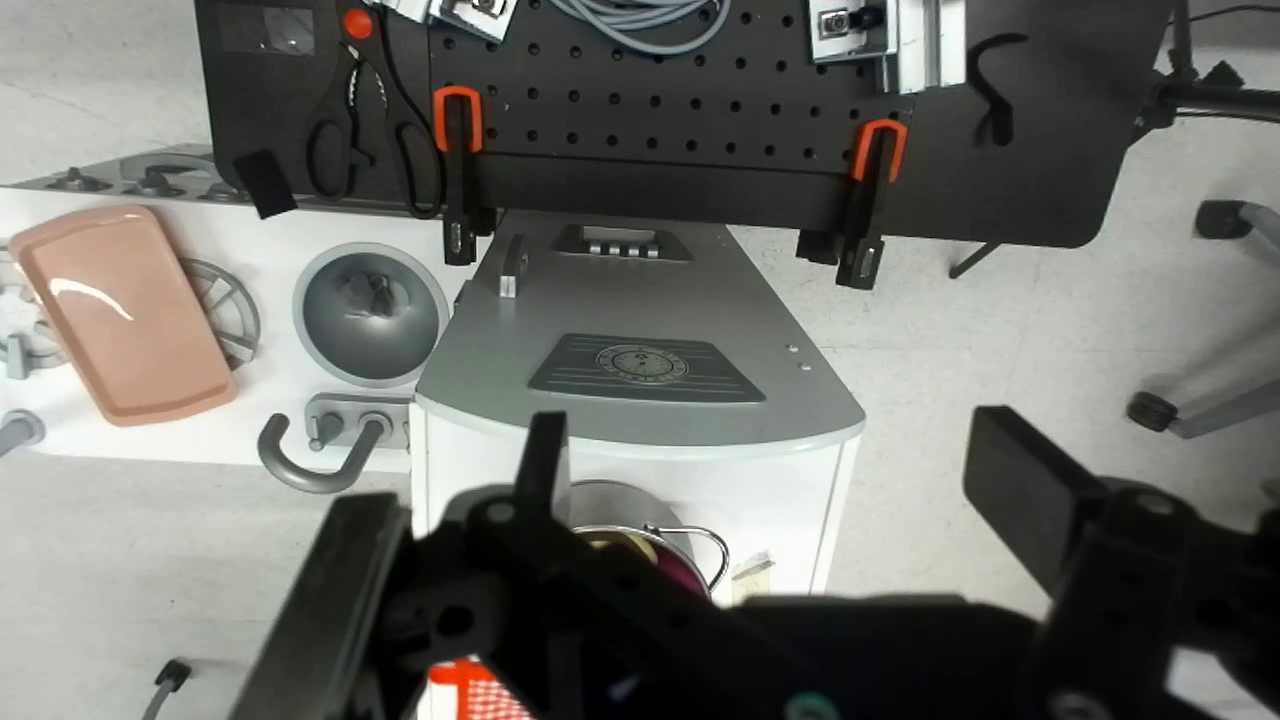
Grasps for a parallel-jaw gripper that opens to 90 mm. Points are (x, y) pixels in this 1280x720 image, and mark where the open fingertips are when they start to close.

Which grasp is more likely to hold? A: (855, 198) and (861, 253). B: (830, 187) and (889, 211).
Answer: B

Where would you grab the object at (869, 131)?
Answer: [[823, 192], [897, 214]]

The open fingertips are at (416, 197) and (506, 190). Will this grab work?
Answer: Yes

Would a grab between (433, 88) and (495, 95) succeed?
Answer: No

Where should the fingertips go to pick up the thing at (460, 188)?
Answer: [[436, 173], [488, 175]]

